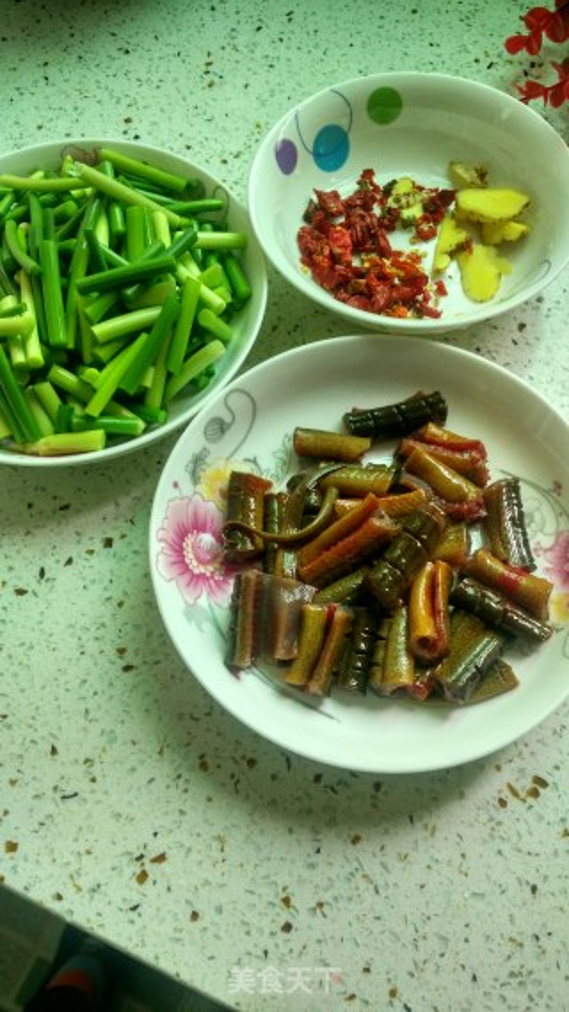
the ginger slice @ x=489, y=203_width: 0.016 m
the ginger slice @ x=489, y=203 actual length: 0.035 m
the ginger slice @ x=489, y=203 camera depth: 0.566 m
